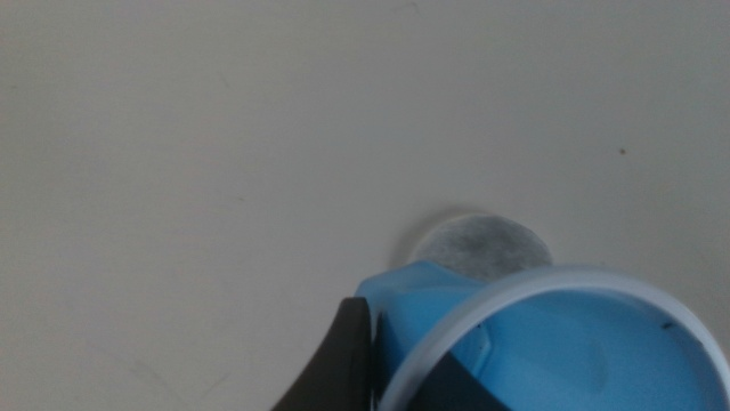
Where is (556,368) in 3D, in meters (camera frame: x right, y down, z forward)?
(0.056, 0.047, 0.151)

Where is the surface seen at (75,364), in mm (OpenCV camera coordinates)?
(-146, 81, 263)

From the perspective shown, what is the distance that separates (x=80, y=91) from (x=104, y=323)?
122 millimetres

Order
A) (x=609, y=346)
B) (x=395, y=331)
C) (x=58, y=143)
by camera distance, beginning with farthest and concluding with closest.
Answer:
(x=58, y=143)
(x=609, y=346)
(x=395, y=331)

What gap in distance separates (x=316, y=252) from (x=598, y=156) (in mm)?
184

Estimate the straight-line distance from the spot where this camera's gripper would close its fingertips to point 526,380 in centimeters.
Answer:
5.8

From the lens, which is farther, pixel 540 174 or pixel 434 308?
pixel 540 174

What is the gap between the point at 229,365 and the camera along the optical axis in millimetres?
273

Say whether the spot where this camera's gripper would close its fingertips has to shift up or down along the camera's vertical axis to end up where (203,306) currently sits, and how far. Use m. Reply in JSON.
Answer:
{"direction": "down", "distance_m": 0.022}

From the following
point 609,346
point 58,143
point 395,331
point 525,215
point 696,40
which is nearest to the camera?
point 395,331

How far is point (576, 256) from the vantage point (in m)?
0.311

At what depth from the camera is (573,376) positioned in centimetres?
14.9

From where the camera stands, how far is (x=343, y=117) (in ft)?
0.970

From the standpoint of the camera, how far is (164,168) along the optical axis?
10.89 inches

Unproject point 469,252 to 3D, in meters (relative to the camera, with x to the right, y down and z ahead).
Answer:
(0.060, 0.027, 0.296)

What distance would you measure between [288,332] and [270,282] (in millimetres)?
28

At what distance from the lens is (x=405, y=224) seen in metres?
0.295

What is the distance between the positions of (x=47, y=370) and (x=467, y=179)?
24.5 cm

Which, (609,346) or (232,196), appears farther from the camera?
(232,196)

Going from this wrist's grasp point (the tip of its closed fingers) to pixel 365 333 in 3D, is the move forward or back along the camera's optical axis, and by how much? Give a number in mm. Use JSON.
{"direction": "back", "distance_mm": 18}

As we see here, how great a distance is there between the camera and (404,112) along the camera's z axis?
305 mm

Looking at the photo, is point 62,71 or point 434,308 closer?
point 434,308

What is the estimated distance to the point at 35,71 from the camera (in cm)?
27.2

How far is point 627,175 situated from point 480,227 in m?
0.103

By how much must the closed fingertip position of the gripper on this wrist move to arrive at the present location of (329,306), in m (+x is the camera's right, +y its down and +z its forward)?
(-0.023, 0.024, 0.164)

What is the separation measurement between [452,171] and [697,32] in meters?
0.196

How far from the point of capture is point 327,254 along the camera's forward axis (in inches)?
11.25
